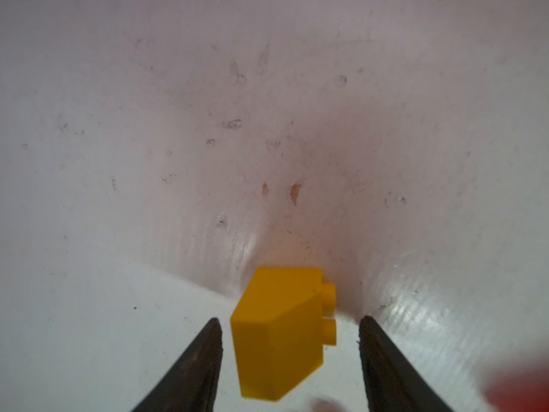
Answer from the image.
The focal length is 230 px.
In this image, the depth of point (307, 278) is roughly 9.2cm.
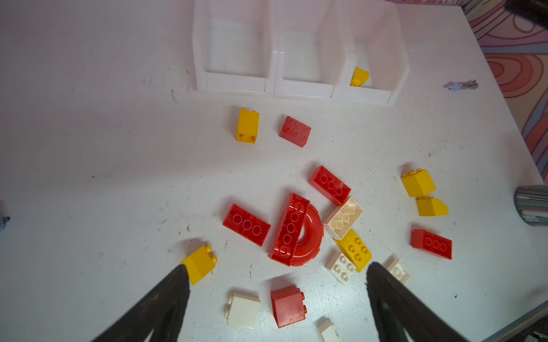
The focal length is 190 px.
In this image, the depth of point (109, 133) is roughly 28.3cm.
